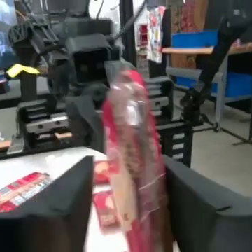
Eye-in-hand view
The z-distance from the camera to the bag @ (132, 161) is 9 centimeters.
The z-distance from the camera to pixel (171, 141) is 87 centimeters.
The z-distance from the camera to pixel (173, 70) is 352 centimeters.
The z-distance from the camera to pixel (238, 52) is 250 centimeters.
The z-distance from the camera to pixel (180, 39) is 330 centimeters.
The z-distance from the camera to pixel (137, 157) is 9 centimeters.
